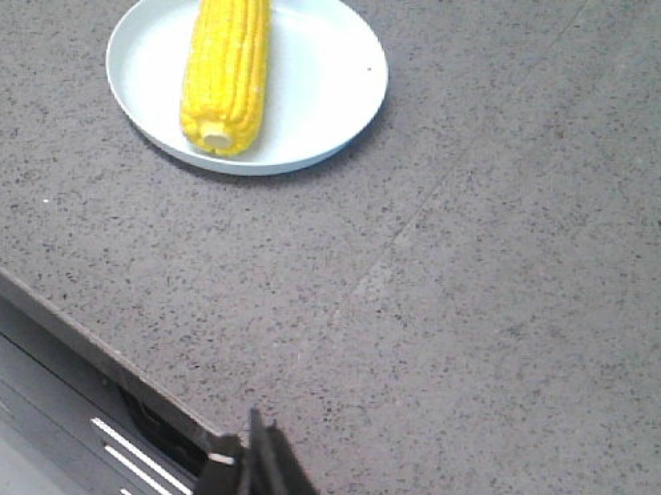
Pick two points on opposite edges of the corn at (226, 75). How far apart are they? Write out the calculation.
Physical size ≈ 4.7 cm
Endpoints: (185, 71), (264, 79)
Size in pixels = √((264 − 185)² + (79 − 71)²) = 79 px
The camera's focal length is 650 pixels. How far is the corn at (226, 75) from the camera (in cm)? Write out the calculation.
Depth = focal length × physical size / size in pixels = 650 × 4.7 / 79 = 38.7 cm
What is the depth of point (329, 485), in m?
0.311
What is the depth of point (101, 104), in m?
0.428
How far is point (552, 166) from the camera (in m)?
0.423
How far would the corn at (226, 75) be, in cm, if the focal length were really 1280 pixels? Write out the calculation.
Depth = focal length × physical size / size in pixels = 1280 × 4.7 / 79 = 76.2 cm
